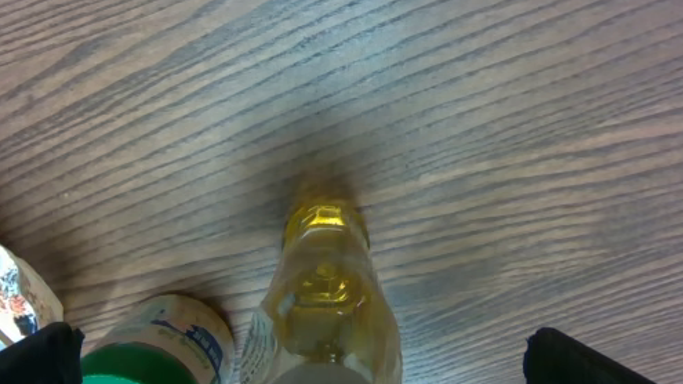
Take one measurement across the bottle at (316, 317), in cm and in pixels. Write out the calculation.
Actual size ~ 3.9 cm
Endpoints: (253, 318), (393, 316)
Size in the image = sqrt((393 - 253)**2 + (318 - 316)**2) = 140 px
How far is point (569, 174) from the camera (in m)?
0.233
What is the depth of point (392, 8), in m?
0.226
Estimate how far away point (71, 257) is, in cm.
24.9
